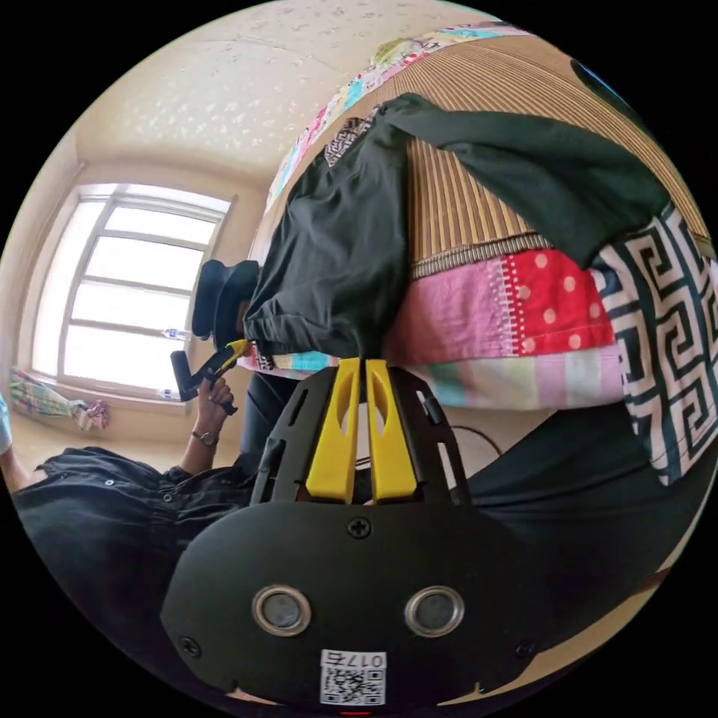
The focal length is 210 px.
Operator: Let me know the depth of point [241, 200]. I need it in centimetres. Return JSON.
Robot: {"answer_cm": 147.5}
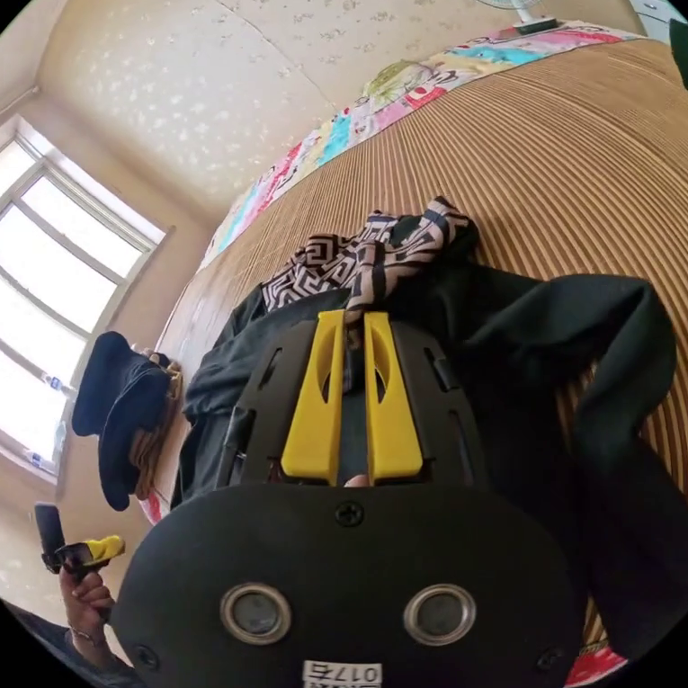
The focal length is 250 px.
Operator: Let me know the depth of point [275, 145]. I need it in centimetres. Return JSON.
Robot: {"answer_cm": 122.3}
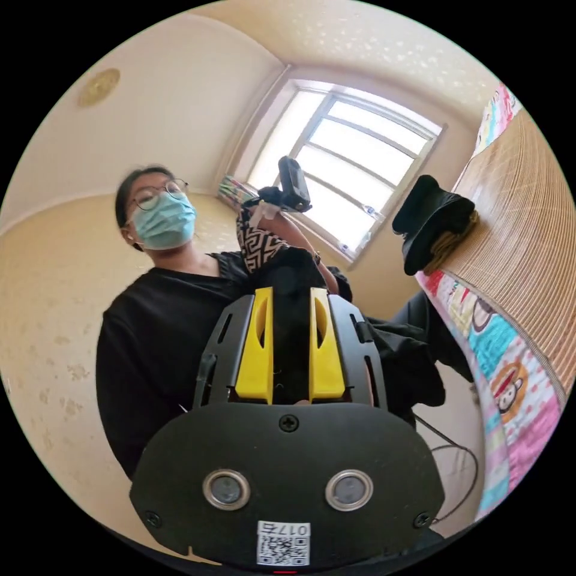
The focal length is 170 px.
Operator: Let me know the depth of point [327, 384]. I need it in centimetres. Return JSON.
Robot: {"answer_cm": 6.2}
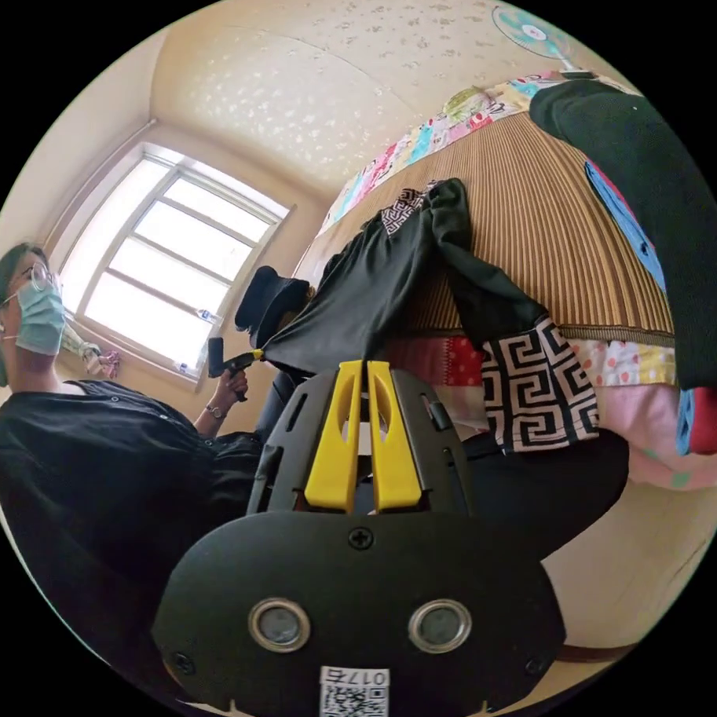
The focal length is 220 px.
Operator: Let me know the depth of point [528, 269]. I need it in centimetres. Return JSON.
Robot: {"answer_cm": 22.8}
